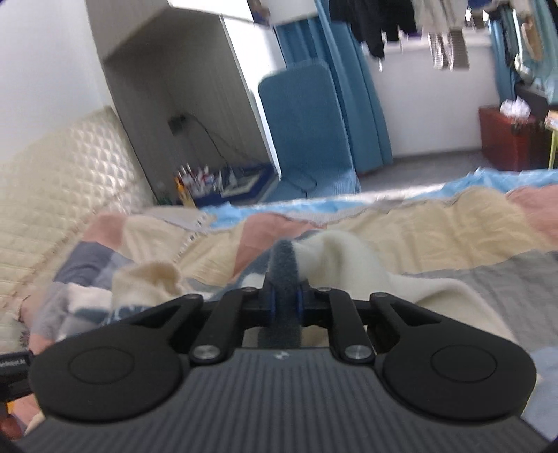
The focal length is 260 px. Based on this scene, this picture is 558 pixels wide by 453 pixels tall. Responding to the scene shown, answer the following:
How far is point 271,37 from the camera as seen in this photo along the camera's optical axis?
143.7cm

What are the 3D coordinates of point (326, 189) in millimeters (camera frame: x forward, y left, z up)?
(1036, -172, 113)

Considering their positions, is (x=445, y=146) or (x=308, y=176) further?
(x=445, y=146)

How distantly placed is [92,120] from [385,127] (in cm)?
180.4

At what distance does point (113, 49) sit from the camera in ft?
2.423

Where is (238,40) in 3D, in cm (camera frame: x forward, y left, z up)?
(103.3, 21.7, 85.3)

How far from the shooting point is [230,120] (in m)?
1.187

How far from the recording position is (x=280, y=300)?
0.102 metres

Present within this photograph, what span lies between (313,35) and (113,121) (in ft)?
4.580

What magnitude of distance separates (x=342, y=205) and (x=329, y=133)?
24.55 inches

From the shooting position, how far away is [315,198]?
994 mm

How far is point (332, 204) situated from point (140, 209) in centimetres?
77.9

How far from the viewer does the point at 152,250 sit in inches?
23.48

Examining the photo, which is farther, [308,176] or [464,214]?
[308,176]

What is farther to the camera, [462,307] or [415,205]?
[415,205]

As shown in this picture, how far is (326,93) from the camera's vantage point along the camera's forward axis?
3.339 feet

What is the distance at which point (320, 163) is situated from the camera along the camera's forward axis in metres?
1.175

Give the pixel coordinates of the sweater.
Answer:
(342, 261)
